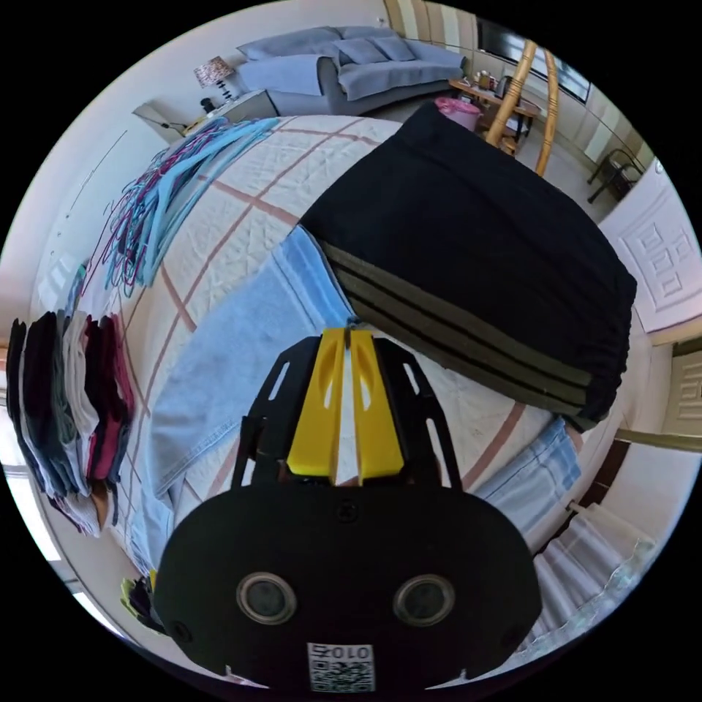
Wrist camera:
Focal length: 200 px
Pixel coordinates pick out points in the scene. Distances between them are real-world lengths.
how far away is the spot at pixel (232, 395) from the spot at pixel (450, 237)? 272 mm
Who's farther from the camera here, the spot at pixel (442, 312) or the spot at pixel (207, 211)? the spot at pixel (207, 211)
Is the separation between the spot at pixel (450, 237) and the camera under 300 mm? yep
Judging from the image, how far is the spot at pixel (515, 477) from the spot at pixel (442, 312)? 180 mm
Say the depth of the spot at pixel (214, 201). 257 mm
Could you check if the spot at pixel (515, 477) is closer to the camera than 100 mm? nope
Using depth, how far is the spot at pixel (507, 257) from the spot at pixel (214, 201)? 451 mm
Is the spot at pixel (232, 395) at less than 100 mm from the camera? nope
